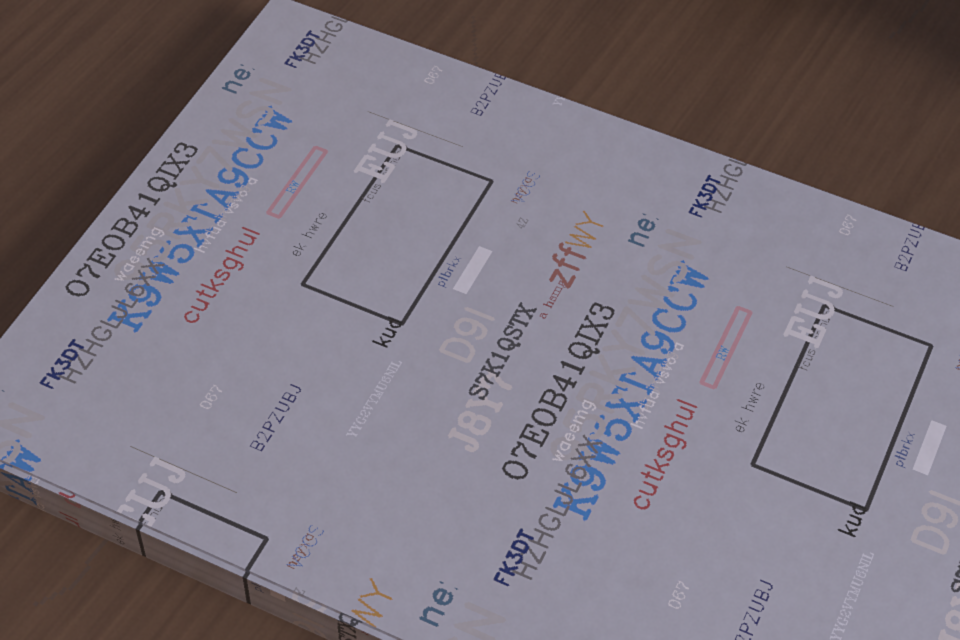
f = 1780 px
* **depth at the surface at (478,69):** 359 millimeters
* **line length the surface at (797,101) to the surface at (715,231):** 50 millimeters
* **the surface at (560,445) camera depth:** 306 millimeters
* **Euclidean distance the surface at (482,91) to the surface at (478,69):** 6 millimeters
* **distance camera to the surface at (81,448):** 303 millimeters
